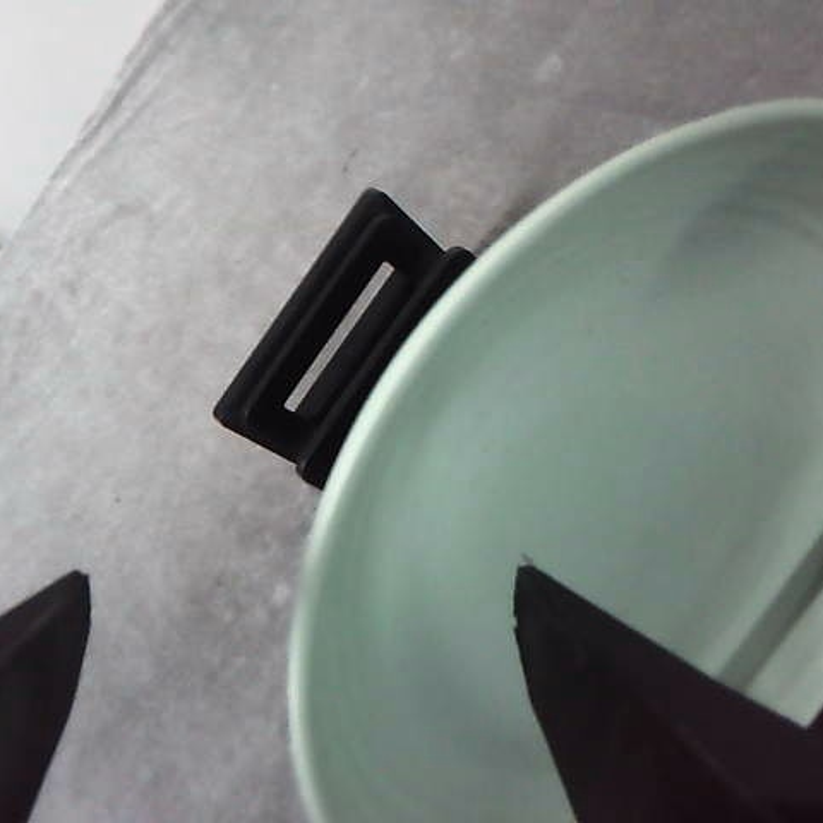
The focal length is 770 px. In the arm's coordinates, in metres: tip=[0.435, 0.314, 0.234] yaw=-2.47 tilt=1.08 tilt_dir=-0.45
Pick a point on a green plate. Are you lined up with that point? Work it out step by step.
Green plate: pixel (607, 412)
Spot straight below the gripper: (490, 669)
Gap right in the image: about 0.036 m
Gap up in the image: about 0.049 m
Image right, in the arm's axes = (cos(yaw), sin(yaw)) = (cos(-2.47), sin(-2.47)) = (-0.783, -0.622)
Image up, in the arm's axes = (-sin(yaw), cos(yaw)) = (0.622, -0.783)
Move = gap right * image right + gap up * image up = 0.036 * (-0.783, -0.622) + 0.049 * (0.622, -0.783) = (0.002, -0.061) m
Goal = tip + move = (0.435, 0.314) + (0.002, -0.061) = (0.437, 0.253) m
Distance to move = sqrt(0.002^2 + (-0.061)^2) = 0.061 m
Lined up (within 0.02 m)? 0.061 >= 0.02, so no
